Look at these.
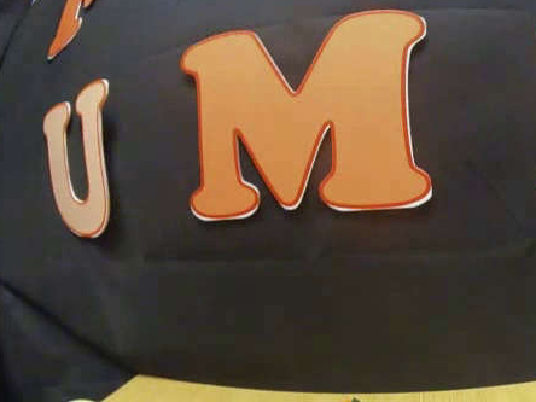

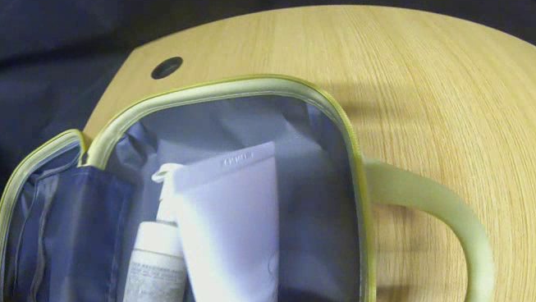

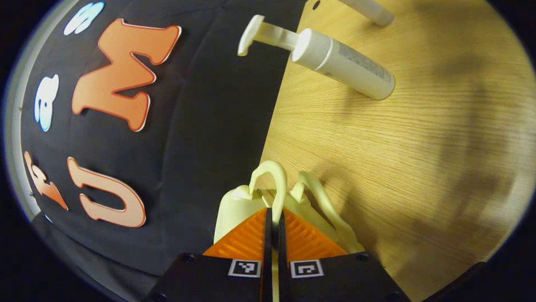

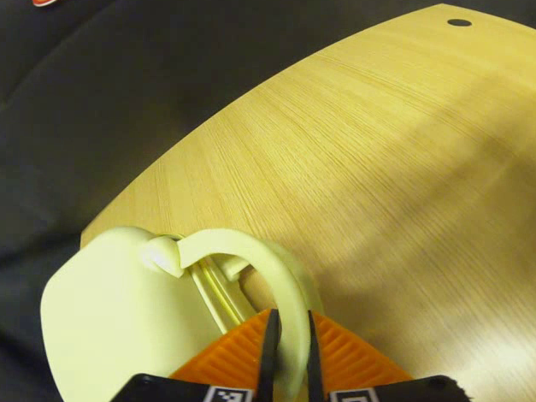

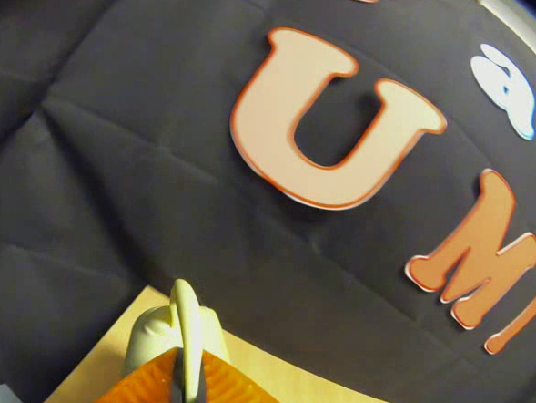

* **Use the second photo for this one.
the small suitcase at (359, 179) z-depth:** 4.8 in.
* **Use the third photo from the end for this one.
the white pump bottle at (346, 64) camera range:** 5.8 in.
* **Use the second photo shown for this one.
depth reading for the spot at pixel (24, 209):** 9.1 in.
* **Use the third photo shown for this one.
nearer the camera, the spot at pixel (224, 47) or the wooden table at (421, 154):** The wooden table at (421, 154).
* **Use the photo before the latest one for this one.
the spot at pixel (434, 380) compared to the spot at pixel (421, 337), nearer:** The spot at pixel (434, 380).
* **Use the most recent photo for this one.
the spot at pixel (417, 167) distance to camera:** 20.6 in.
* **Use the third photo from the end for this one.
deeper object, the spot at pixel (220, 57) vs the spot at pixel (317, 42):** The spot at pixel (220, 57).
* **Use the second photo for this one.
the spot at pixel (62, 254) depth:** 5.5 in.
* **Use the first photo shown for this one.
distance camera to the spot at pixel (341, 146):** 19.7 in.
